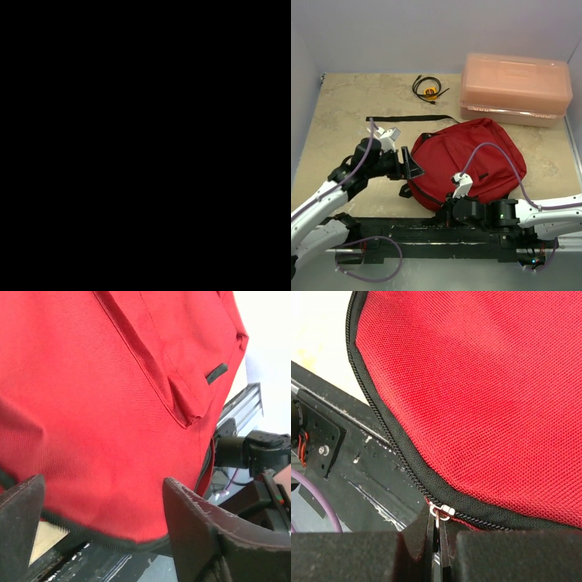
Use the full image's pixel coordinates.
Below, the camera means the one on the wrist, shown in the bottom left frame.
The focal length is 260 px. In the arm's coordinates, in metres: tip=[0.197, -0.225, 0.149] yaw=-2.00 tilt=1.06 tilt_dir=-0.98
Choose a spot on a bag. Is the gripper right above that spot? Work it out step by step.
Bag: pixel (68, 400)
Going straight down, the gripper lands at: (49, 470)
Error right in the picture ≈ 0.017 m
Error up in the picture ≈ 0.053 m
Picture right, in the arm's axes = (cos(yaw), sin(yaw)) = (cos(-2.00), sin(-2.00)) = (-0.416, -0.909)
Picture up, in the arm's axes = (-sin(yaw), cos(yaw)) = (0.909, -0.416)
Move = error right × picture right + error up × picture up = 0.017 × (-0.416, -0.909) + 0.053 × (0.909, -0.416) = (0.041, -0.038) m
New position = tip + move = (0.197, -0.225) + (0.041, -0.038) = (0.238, -0.263) m
Distance to move = √(0.041² + (-0.038)²) = 0.056 m
Lined up (within 0.02 m)? 0.056 ≥ 0.02, so no
